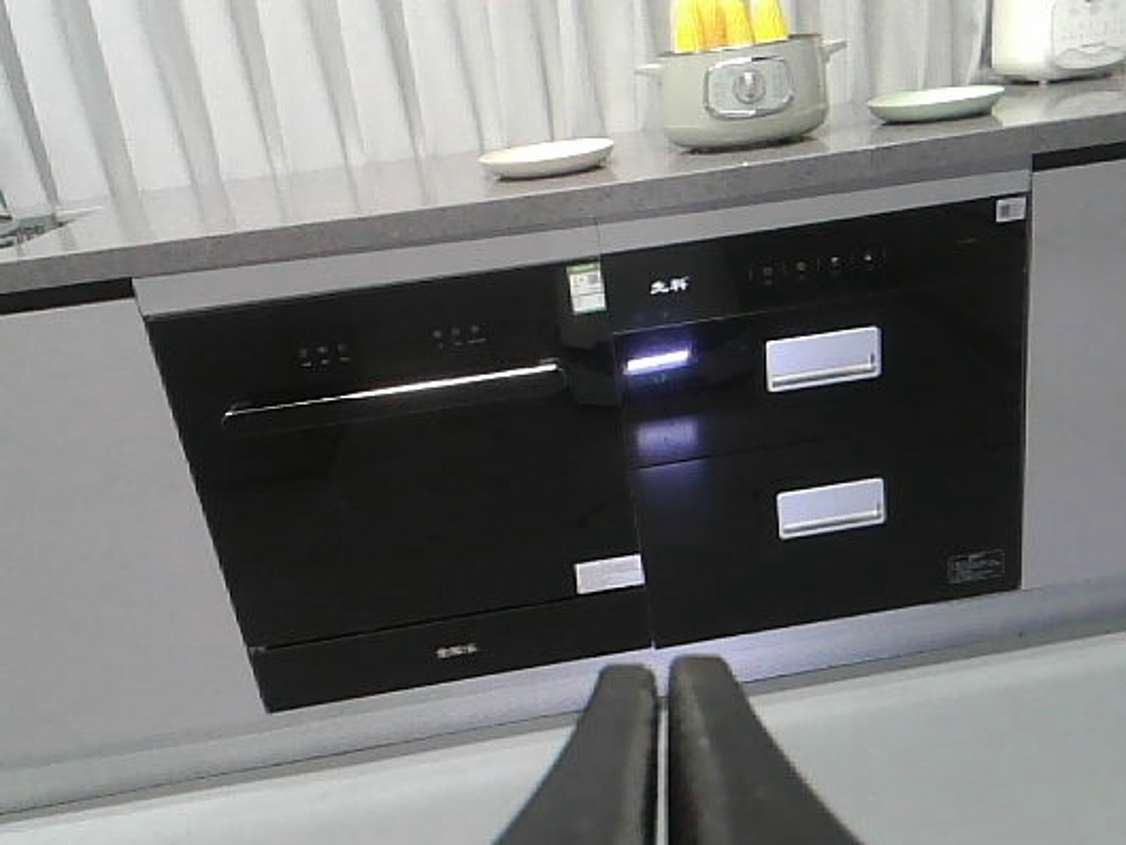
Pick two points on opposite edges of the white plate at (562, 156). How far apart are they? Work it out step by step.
True span ≈ 16.9 cm
Opposite edges: (486, 166), (609, 151)
Span in pixels = sqrt((609 - 486)^2 + (166 - 151)^2) = 124 px
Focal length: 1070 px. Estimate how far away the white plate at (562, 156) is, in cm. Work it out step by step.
Depth = focal length * true span / span in pixels = 1070 * 16.9 / 124 = 145.8 cm
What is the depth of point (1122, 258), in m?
1.482
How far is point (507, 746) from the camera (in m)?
1.636
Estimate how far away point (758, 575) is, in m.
1.622
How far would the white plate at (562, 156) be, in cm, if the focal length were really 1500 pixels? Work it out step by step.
Depth = focal length * true span / span in pixels = 1500 * 16.9 / 124 = 204.4 cm
